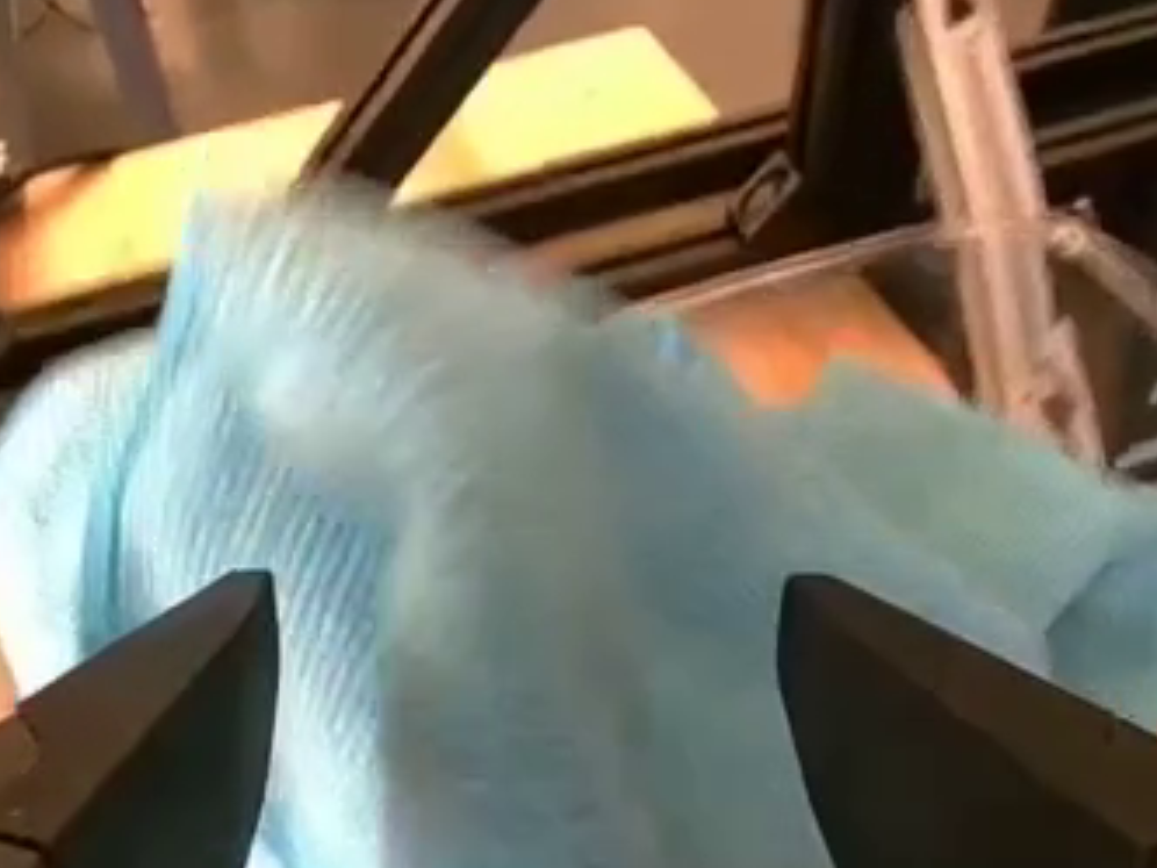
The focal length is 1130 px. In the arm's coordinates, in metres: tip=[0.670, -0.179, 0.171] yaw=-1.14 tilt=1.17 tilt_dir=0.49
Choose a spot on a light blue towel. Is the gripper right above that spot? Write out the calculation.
Light blue towel: at (496, 831)
Where the gripper would land: (568, 804)
Gap right in the image: about -0.008 m
Gap up in the image: about -0.002 m
Image right, in the arm's axes = (cos(yaw), sin(yaw)) = (cos(-1.14), sin(-1.14)) = (0.418, -0.909)
Image up, in the arm's axes = (-sin(yaw), cos(yaw)) = (0.909, 0.418)
Move = gap right * image right + gap up * image up = -0.008 * (0.418, -0.909) + (-0.002) * (0.909, 0.418) = (-0.005, 0.006) m
New position = tip + move = (0.670, -0.179) + (-0.005, 0.006) = (0.665, -0.173) m
Distance to move = sqrt((-0.005)^2 + 0.006^2) = 0.008 m
Lined up (within 0.02 m)? 0.008 < 0.02, so yes
